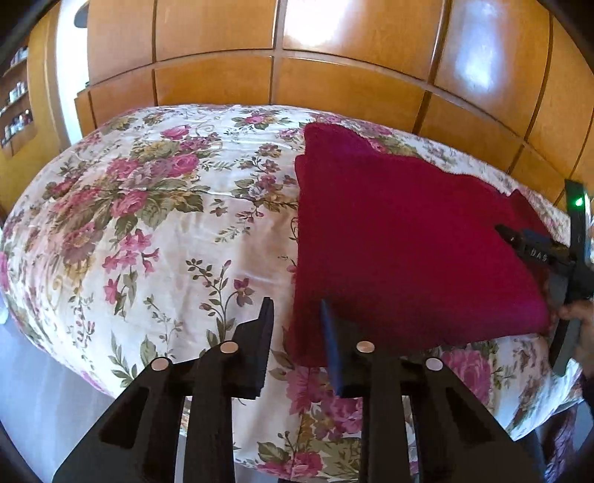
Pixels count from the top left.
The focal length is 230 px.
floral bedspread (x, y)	(x=167, y=230)
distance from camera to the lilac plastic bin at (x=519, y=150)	Not found.
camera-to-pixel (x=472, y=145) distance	46.8 centimeters.
